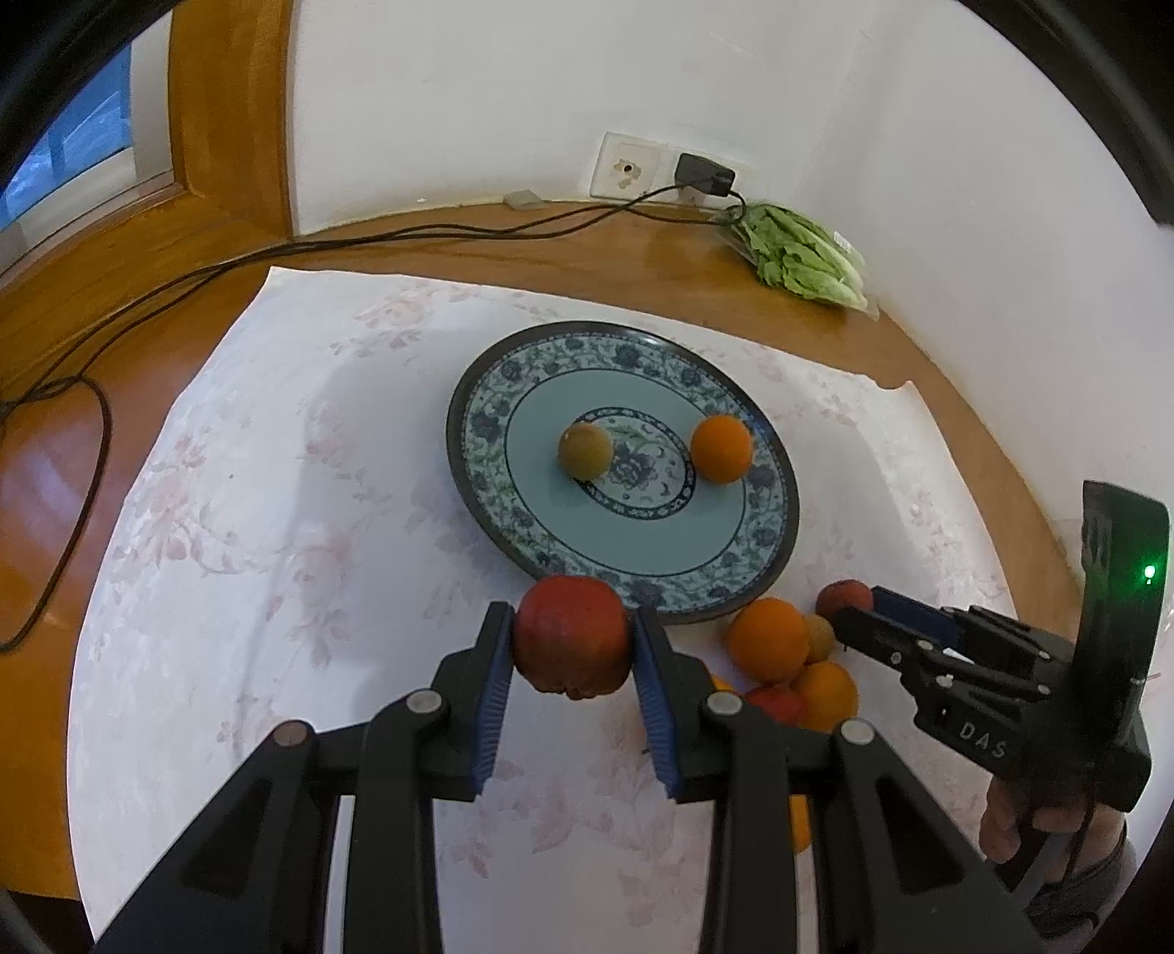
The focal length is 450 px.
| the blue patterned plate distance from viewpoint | 19.7 centimetres. |
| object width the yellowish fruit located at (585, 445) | 2.3 centimetres. |
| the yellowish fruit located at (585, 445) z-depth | 19.1 centimetres. |
